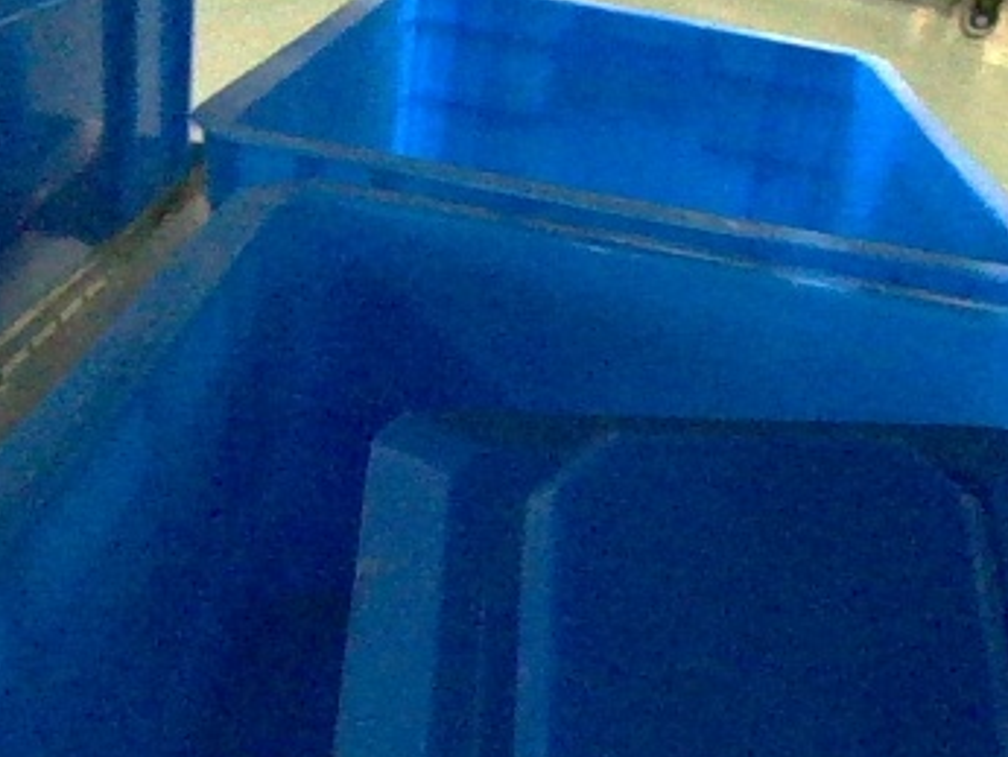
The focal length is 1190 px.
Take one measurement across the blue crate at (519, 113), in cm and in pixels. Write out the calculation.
Real size ≈ 32.8 cm
Endpoints: (243, 77), (981, 173)
Size in pixels = √((981 - 243)² + (173 - 77)²) = 744 px
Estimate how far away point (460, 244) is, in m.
0.374
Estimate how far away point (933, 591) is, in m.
0.070
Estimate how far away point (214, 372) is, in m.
0.311
